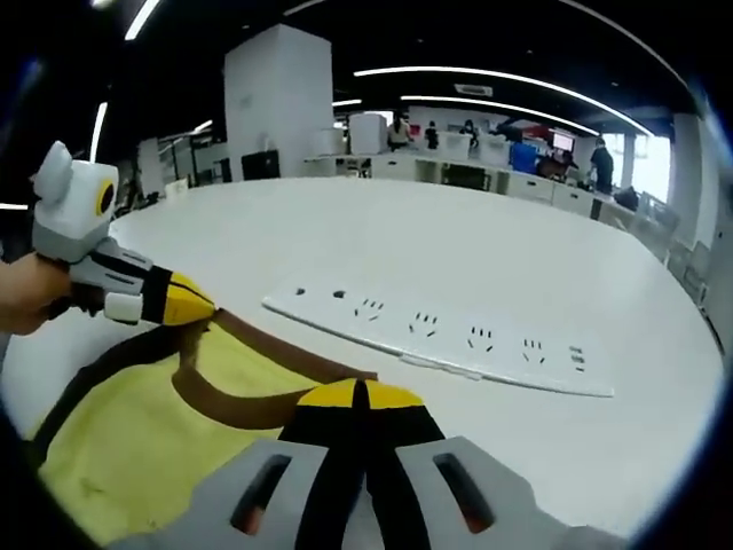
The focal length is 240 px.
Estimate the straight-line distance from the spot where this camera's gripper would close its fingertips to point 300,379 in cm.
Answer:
4.7

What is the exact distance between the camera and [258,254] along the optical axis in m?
0.278

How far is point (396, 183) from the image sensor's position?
0.633 meters

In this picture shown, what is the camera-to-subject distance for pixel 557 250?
10.63 inches

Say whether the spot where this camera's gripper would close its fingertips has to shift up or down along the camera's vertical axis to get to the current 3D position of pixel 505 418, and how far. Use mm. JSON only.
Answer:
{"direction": "down", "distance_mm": 22}

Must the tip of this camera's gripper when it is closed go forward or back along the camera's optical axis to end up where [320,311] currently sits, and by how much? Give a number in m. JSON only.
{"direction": "forward", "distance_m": 0.057}

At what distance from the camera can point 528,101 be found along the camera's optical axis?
373.4cm

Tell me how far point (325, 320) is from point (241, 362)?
0.226ft

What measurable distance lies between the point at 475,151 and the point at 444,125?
17.275 feet

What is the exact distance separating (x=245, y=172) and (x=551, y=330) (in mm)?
2727

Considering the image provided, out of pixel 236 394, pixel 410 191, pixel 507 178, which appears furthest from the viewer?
pixel 507 178

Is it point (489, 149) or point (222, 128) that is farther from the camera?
point (222, 128)

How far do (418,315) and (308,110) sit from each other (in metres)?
3.080

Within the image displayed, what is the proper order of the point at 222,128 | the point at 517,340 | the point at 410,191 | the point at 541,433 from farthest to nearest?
the point at 222,128 > the point at 410,191 > the point at 517,340 > the point at 541,433

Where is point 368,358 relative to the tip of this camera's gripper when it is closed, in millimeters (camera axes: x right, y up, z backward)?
(-8, 4, -16)

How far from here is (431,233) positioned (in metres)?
0.315

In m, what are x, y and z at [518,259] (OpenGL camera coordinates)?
(0.187, 0.019, -0.247)

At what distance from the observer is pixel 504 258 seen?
0.824 feet

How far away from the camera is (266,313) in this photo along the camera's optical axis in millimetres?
184

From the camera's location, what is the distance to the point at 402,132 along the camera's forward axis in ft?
11.919

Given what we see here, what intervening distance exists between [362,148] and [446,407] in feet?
7.327

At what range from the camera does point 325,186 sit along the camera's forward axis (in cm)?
64.3

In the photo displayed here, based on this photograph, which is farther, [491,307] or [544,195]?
[544,195]

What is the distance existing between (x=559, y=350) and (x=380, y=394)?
0.467 feet

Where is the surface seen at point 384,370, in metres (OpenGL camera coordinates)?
(0.013, -0.056, -0.135)

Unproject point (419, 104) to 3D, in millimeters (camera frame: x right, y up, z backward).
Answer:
(1646, 4886, -5555)
